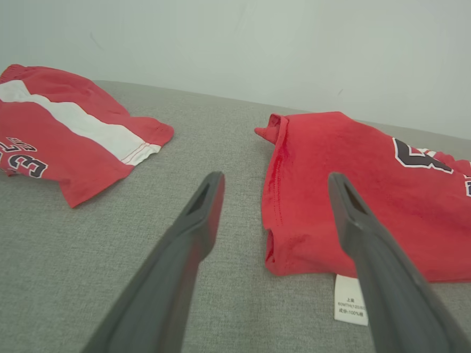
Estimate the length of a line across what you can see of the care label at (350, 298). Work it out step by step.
Actual size ≈ 3.2 cm
Endpoints: (350, 322), (351, 277)
Size in pixels = sqrt((351 - 350)^2 + (322 - 277)^2) = 45 px
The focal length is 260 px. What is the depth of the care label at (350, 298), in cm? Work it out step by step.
Distance = focal length * actual size / size in pixels = 260 * 3.2 / 45 = 18.5 cm
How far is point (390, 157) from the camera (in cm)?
26.8
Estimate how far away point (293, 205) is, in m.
0.24
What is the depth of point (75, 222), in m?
0.20
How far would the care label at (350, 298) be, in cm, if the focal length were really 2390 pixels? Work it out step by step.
Distance = focal length * actual size / size in pixels = 2390 * 3.2 / 45 = 170.0 cm
